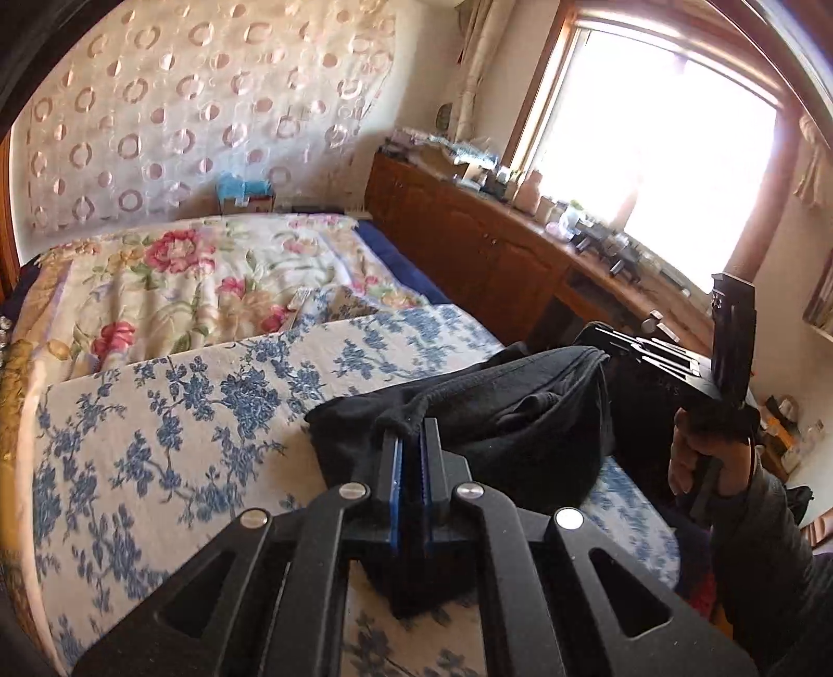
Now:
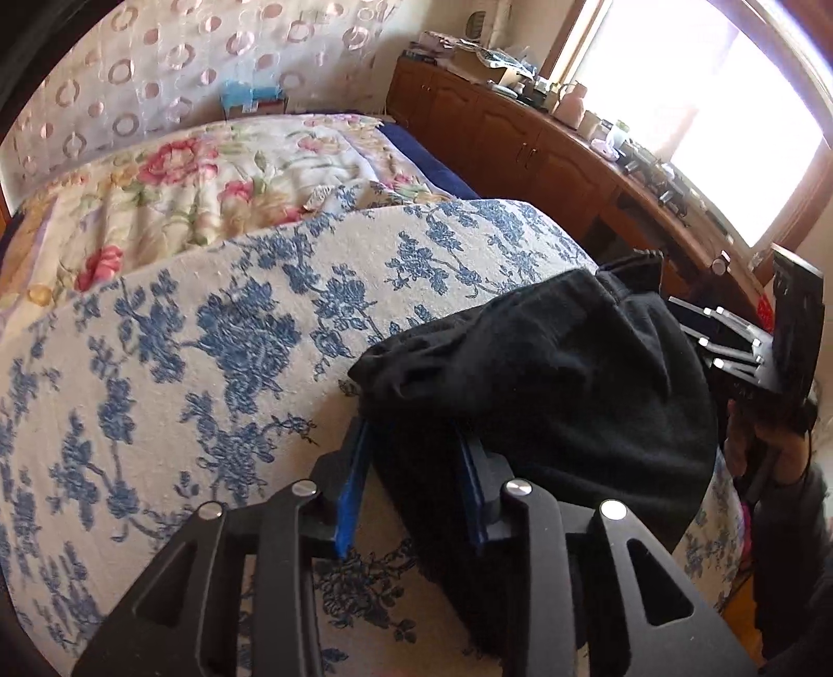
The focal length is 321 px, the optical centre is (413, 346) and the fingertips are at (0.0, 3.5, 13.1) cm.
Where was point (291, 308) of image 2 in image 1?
[276, 386]
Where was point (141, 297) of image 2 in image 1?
[184, 371]
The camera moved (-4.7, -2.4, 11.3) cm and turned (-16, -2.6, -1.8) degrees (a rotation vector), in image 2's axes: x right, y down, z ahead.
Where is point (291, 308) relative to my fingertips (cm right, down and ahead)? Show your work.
In image 1: (276, 386)
Lens distortion: too large to triangulate
Estimated depth ≈ 15.4 cm
Right of the camera ≈ -6.2 cm
Down from the camera ≈ -1.9 cm
From the fingertips = (right, down, depth) - fingertips = (-6.2, -1.9, 15.4) - (0.0, 3.5, 13.1) = (-6.2, -5.4, 2.3) cm
Would the fingertips close on that exact spot? no
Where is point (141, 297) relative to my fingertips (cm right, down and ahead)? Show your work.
In image 1: (184, 371)
Lens distortion: too large to triangulate
Estimated depth ≈ 12.9 cm
Right of the camera ≈ -15.1 cm
Down from the camera ≈ -2.7 cm
From the fingertips = (right, down, depth) - fingertips = (-15.1, -2.7, 12.9) - (0.0, 3.5, 13.1) = (-15.1, -6.2, -0.2) cm
Would the fingertips close on that exact spot? no
